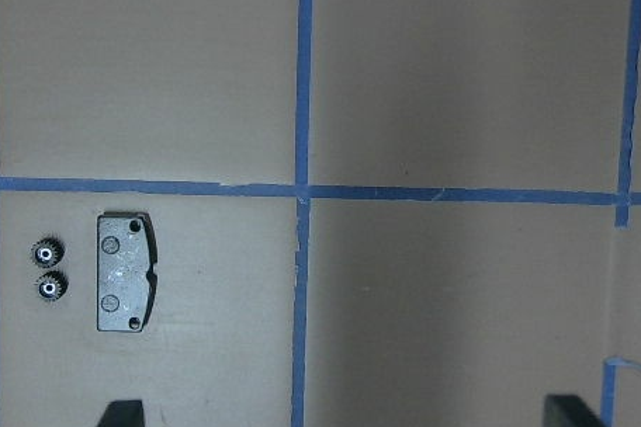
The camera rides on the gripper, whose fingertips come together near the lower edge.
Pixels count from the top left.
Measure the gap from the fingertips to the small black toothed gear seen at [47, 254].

about 389 millimetres

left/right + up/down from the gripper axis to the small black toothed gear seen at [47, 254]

197 millimetres left; 38 millimetres down

